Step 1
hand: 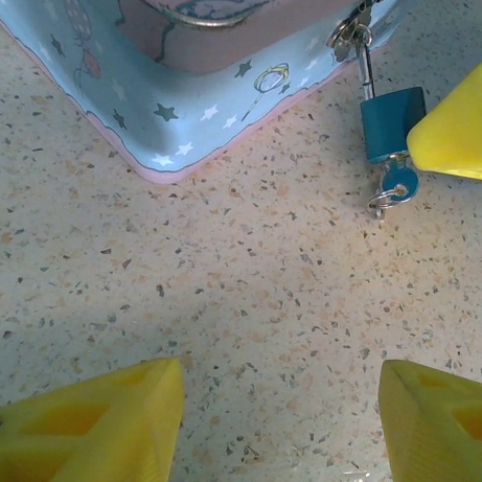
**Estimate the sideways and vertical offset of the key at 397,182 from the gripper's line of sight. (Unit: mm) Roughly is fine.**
45 right, then 18 up

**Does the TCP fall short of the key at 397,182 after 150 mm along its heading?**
nope

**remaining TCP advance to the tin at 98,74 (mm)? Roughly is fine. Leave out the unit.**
57

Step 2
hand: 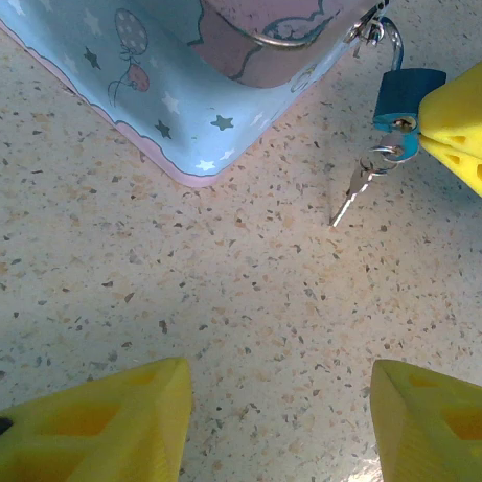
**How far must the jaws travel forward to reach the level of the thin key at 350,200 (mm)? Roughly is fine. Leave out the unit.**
90

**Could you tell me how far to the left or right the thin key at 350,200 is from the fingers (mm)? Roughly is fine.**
29 right

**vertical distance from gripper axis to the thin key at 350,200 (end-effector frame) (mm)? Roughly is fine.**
7 up

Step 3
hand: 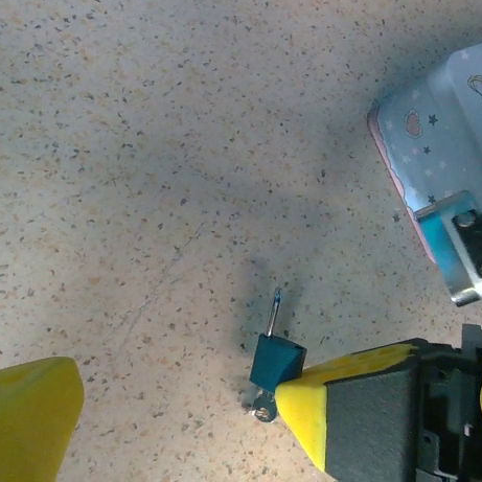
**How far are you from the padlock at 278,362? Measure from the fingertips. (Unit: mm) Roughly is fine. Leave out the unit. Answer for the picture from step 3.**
106

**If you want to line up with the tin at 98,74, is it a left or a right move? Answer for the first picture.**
left

